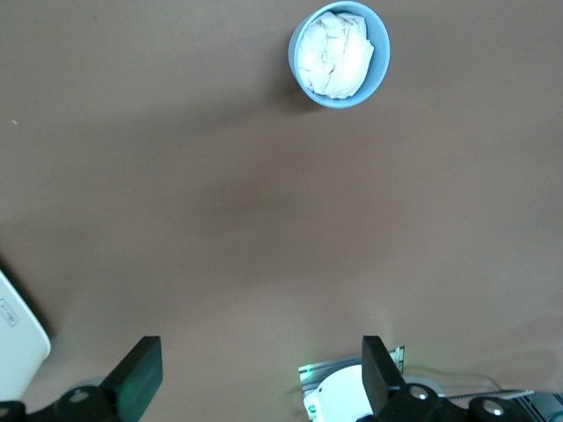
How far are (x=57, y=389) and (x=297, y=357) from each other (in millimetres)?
388

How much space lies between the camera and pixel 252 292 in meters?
0.50

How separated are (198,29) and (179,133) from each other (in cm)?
10.8

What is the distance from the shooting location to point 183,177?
0.41 m

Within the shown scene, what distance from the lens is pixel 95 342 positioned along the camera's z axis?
50.3 cm

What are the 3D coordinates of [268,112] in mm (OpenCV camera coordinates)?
(-18, -115, 386)

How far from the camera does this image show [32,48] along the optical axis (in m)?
0.32

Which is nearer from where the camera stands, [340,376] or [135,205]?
[135,205]

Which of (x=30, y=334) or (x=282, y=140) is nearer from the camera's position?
(x=282, y=140)

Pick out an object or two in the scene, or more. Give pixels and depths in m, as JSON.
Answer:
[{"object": "white appliance", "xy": [18, 338], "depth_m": 0.414}]

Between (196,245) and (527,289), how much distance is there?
568mm

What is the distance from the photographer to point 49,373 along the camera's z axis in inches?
20.37

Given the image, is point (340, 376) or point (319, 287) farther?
point (340, 376)

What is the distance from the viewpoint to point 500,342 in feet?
2.14

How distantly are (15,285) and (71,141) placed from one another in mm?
218

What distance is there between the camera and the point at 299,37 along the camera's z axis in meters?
0.27

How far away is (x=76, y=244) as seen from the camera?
1.393ft

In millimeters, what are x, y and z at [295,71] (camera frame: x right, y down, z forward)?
(9, -118, 281)
